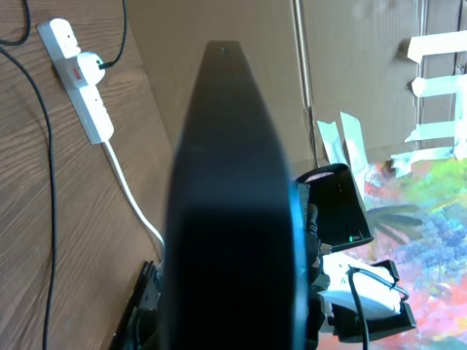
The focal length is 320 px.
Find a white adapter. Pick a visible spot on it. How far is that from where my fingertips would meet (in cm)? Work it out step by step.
Where the fingertips would meet: at (223, 287), depth ≈ 9.5 cm
White adapter: at (80, 72), depth ≈ 49.3 cm
Ahead = object depth − fingertip depth = 49.3 − 9.5 = 39.8 cm
Right of the fingertips ≈ -22.8 cm
Down from the fingertips ≈ -19.6 cm
Straight-line distance = √(ahead² + right² + down²) = √(39.8² + (-22.8)² + (-19.6)²) = 49.9 cm
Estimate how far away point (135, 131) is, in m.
0.756
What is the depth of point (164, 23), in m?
0.826
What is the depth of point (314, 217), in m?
0.239
